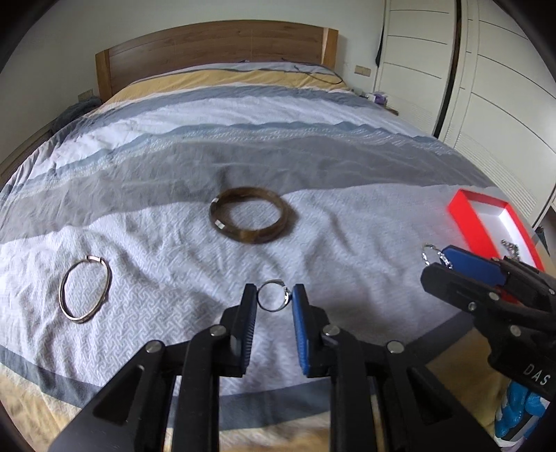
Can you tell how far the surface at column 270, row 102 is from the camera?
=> 55.7 centimeters
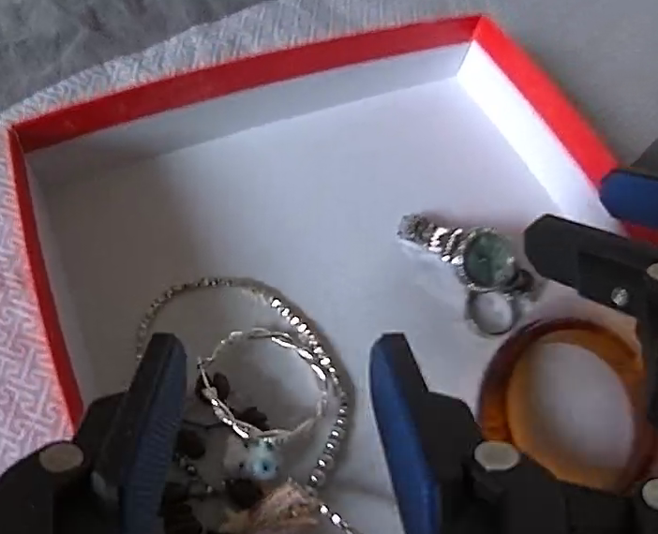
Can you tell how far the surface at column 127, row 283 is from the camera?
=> 18.5 centimeters
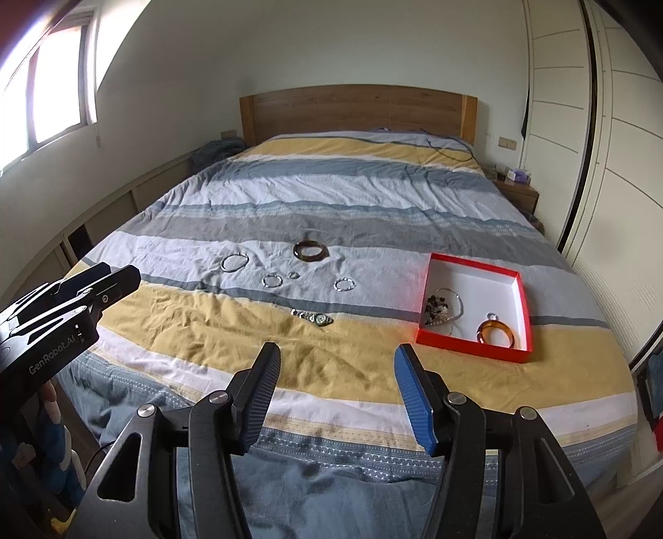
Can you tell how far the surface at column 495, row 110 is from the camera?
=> 135.8 centimeters
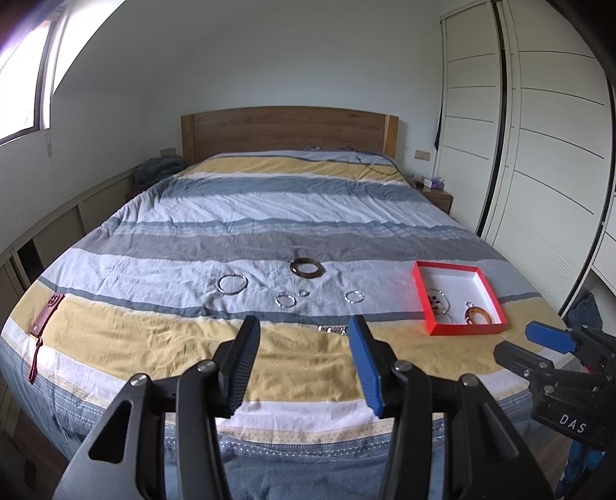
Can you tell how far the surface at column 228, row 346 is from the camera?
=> 9.2 centimeters
